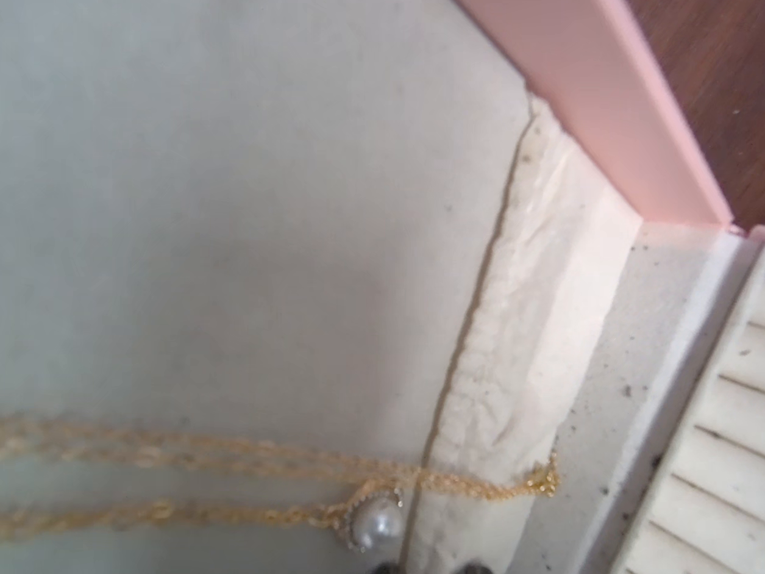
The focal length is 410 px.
Q1. Teleop here, how wide is the pale bead located at column 377, row 520 so I can set the jaws?
A1. 1.1 cm

